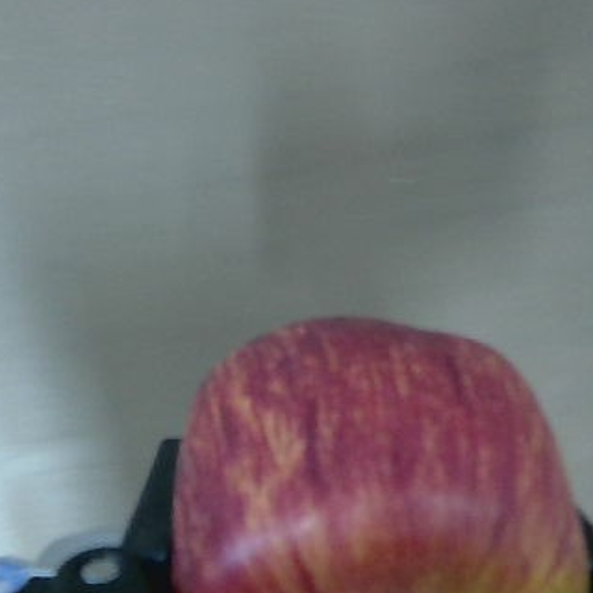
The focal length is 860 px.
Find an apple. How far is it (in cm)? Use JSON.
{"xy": [373, 497], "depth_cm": 10.4}
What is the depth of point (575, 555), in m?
0.11
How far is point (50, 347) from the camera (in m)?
0.23
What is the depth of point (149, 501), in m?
0.13
